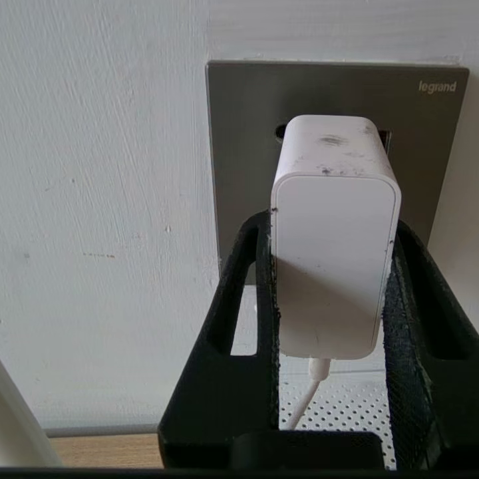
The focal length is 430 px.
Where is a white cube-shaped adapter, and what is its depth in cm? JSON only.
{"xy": [336, 190], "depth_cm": 9.9}
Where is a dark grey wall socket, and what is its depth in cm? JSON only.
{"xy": [262, 92], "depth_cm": 14.6}
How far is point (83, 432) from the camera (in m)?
0.26
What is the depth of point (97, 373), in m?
0.23
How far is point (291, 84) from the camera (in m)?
0.14
